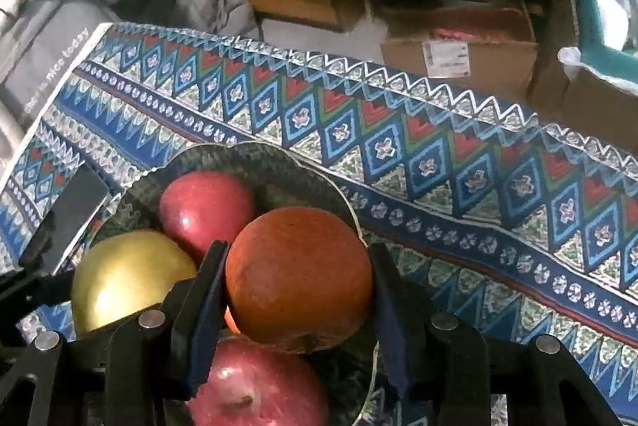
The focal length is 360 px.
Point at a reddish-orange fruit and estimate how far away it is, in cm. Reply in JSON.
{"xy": [298, 270], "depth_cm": 9.2}
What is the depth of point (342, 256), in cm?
9.6
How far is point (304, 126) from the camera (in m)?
0.286
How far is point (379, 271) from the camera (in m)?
0.099
